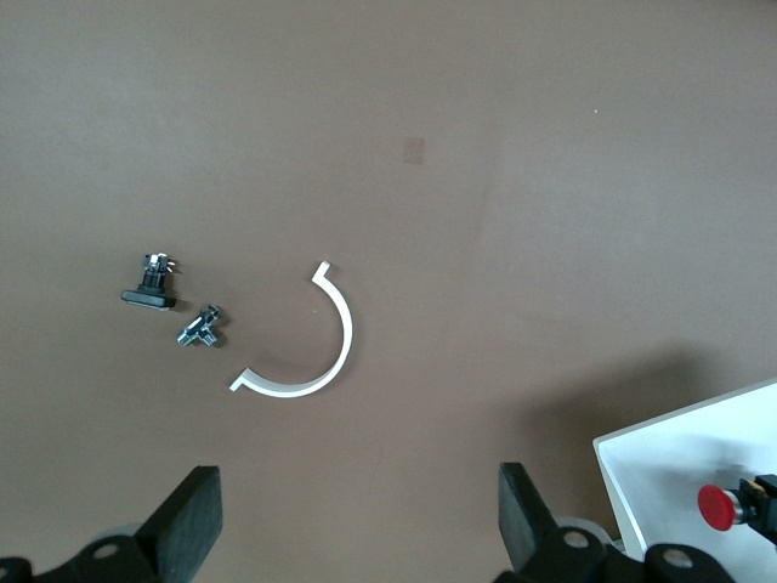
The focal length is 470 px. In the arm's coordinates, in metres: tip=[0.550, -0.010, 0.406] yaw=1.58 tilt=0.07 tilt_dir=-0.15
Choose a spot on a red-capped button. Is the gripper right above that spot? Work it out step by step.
Red-capped button: pixel (716, 504)
Going straight down, the gripper lands at: (387, 294)
Error right in the picture ≈ 0.296 m
Error up in the picture ≈ -0.169 m
Picture right, in the arm's axes = (cos(yaw), sin(yaw)) = (cos(1.58), sin(1.58)) = (-0.009, 1.000)
Picture up, in the arm's axes = (-sin(yaw), cos(yaw)) = (-1.000, -0.009)
Move = error right × picture right + error up × picture up = 0.296 × (-0.009, 1.000) + (-0.169) × (-1.000, -0.009) = (0.166, 0.298) m
Goal = tip + move = (0.550, -0.010) + (0.166, 0.298) = (0.716, 0.288) m
Length of the move = √(0.166² + 0.298²) = 0.341 m
Lined up (within 0.02 m)? 0.341 ≥ 0.02, so no
